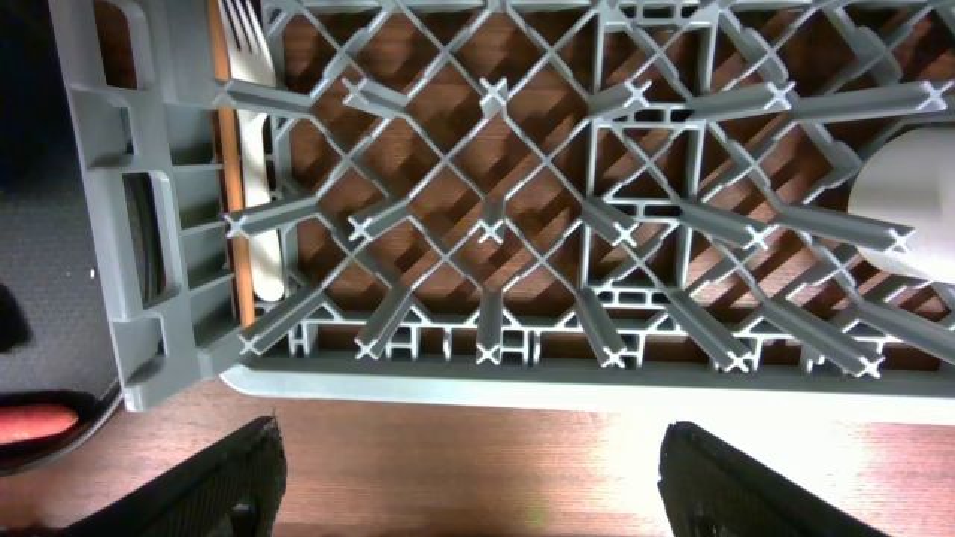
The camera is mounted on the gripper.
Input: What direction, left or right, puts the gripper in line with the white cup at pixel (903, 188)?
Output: Right
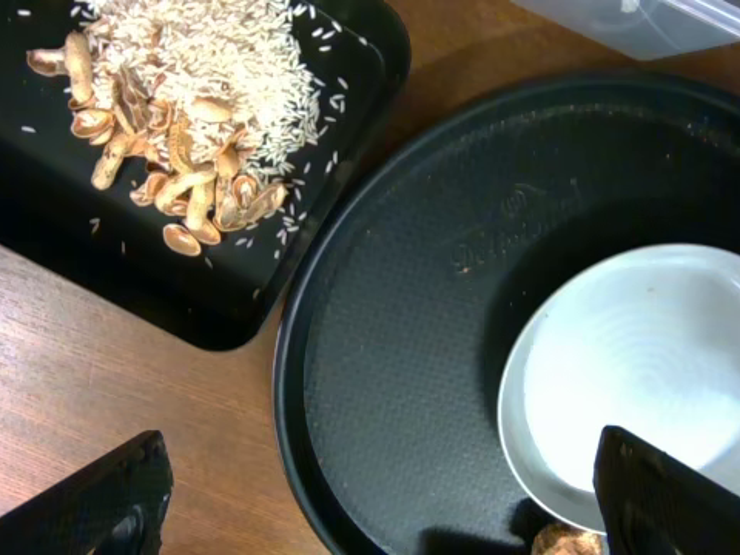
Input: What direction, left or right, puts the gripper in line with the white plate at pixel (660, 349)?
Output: Right
